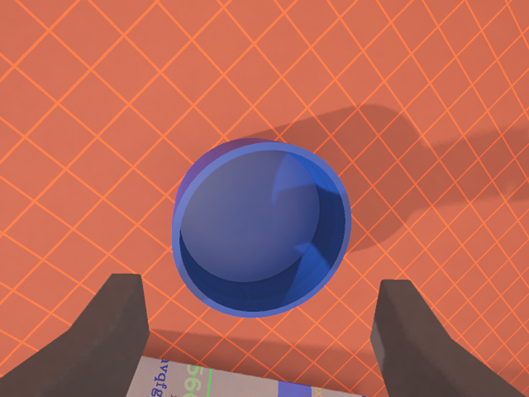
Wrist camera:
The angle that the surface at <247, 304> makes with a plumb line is 3 deg.
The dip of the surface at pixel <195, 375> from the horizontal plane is 50 deg.
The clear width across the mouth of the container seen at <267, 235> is 2 inches.
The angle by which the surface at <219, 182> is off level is 0 deg.
